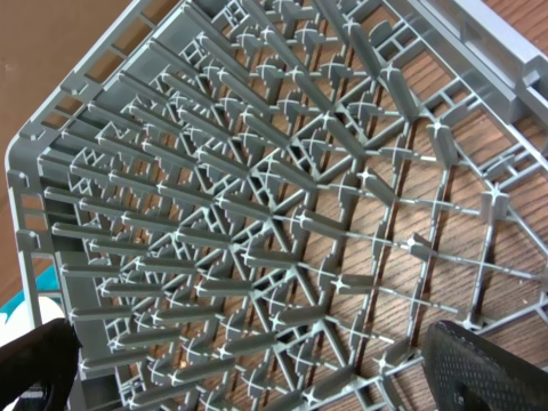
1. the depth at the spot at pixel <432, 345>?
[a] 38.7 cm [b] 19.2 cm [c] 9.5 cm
[c]
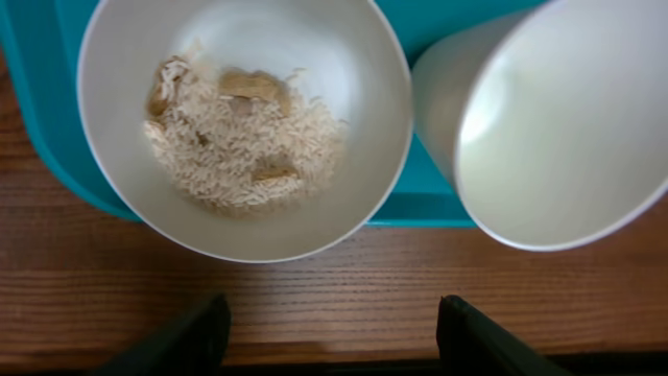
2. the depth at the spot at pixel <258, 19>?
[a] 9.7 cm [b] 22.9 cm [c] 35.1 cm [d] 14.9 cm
[d]
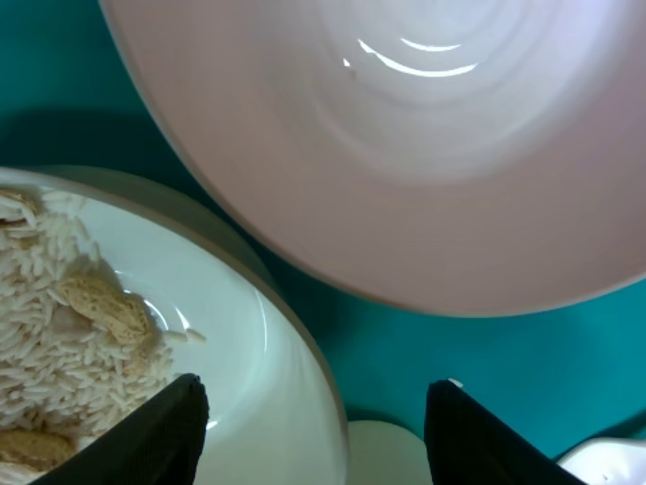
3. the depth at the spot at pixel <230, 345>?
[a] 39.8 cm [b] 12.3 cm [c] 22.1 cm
[b]
